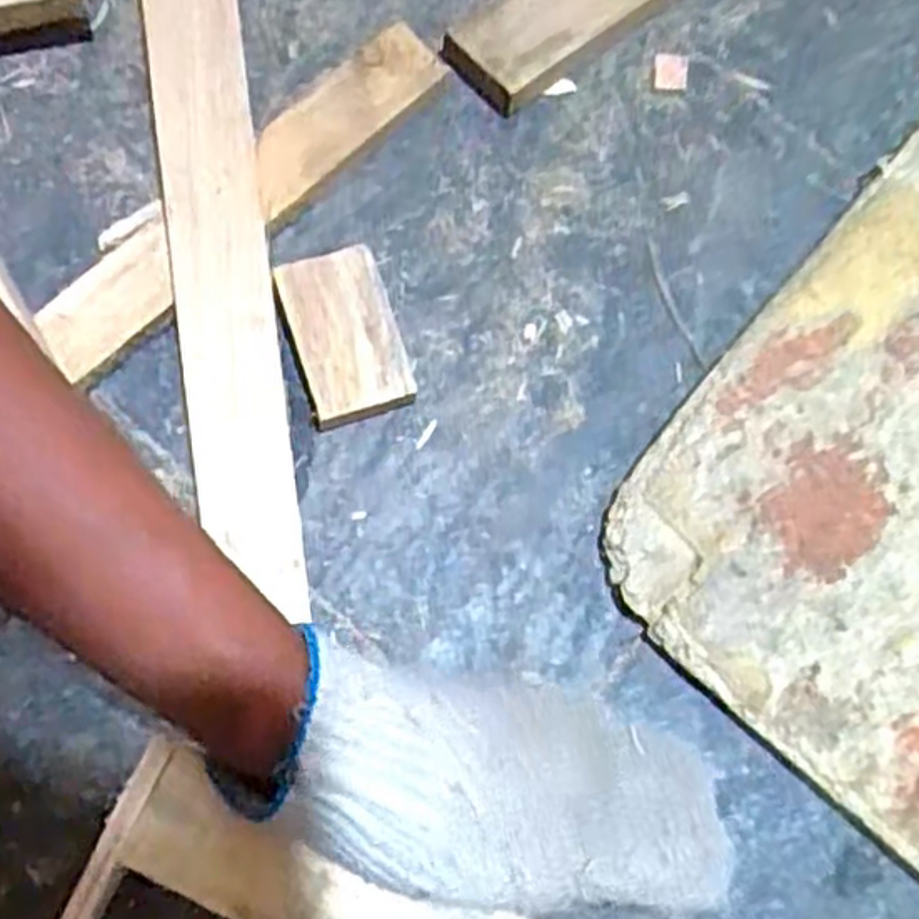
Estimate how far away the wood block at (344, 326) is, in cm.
43.5
